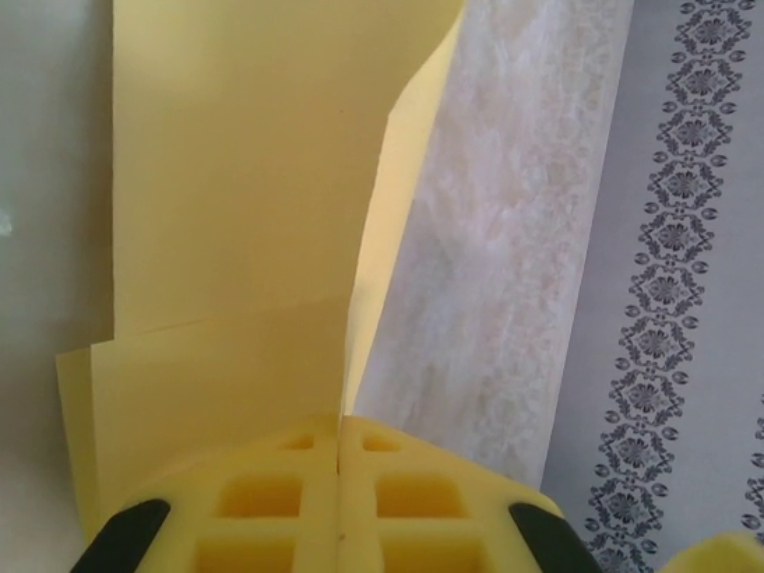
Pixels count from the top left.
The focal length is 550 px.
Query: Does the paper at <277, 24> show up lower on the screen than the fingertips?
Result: no
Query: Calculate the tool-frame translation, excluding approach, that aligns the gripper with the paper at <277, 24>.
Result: 0.014 m to the left and 0.062 m up
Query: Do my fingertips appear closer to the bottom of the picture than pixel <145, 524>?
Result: no
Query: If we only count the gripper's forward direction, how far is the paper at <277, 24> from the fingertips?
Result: about 0.060 m
